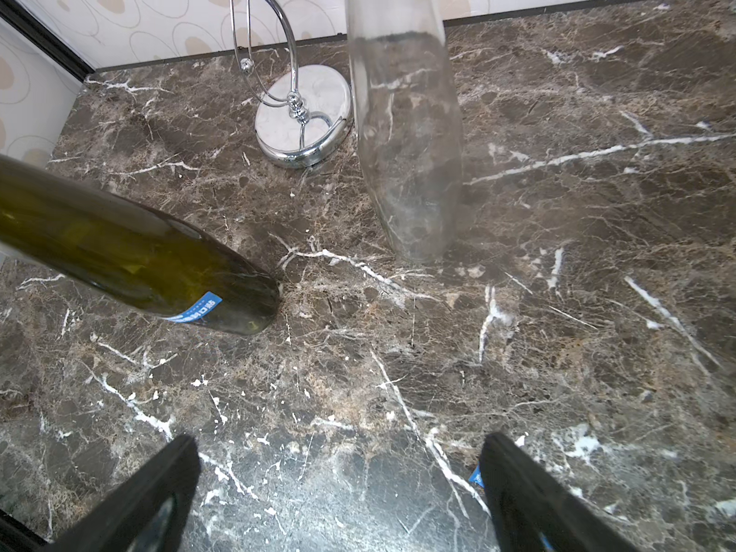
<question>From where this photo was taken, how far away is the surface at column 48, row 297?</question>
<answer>17.9 in</answer>
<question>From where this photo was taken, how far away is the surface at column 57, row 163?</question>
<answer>21.4 in</answer>
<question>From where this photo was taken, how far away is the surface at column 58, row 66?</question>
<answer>23.4 in</answer>
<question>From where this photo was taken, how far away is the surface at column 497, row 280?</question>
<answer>12.7 in</answer>
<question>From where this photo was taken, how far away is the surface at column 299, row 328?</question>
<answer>13.9 in</answer>
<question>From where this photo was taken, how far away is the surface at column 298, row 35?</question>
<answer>19.6 in</answer>
